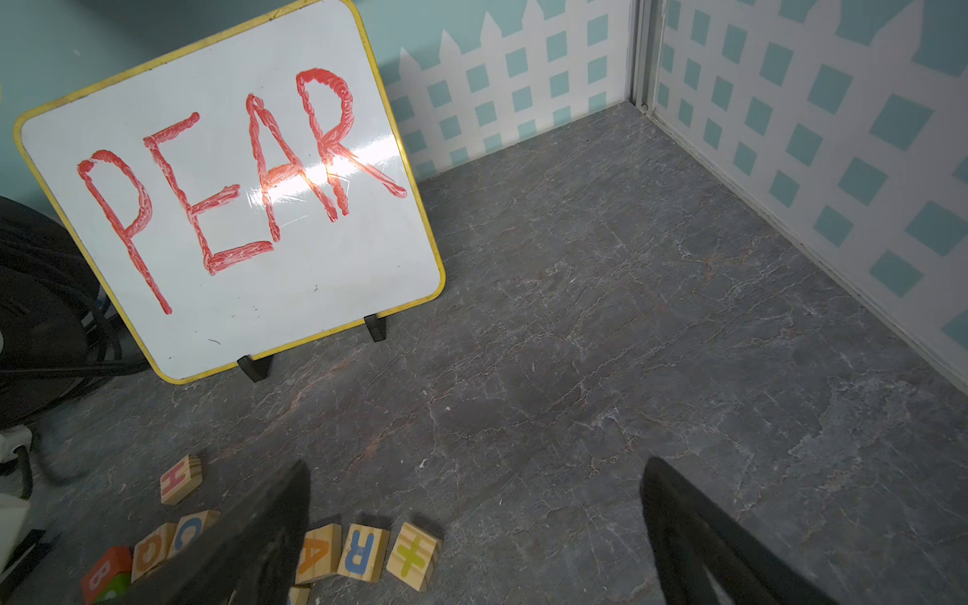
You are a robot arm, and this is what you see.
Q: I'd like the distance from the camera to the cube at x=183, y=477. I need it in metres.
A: 0.334 metres or so.
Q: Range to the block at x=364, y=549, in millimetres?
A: That's 255 millimetres.
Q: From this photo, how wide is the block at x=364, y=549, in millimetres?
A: Just about 33 millimetres.
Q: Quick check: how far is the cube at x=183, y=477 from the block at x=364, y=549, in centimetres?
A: Close to 22.0 centimetres.
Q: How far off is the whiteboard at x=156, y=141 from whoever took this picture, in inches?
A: Estimated at 12.9 inches.
